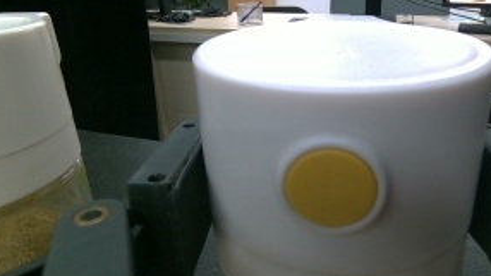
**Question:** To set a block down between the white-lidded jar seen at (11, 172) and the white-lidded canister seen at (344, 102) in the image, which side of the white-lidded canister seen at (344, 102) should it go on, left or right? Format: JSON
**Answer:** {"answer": "left"}

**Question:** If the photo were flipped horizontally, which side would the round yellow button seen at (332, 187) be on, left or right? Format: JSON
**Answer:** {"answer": "left"}

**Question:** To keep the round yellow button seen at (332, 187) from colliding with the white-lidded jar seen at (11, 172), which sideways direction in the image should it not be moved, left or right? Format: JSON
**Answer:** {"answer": "left"}

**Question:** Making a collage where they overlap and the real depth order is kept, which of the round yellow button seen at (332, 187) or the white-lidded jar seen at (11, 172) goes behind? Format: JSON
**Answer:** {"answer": "the white-lidded jar"}

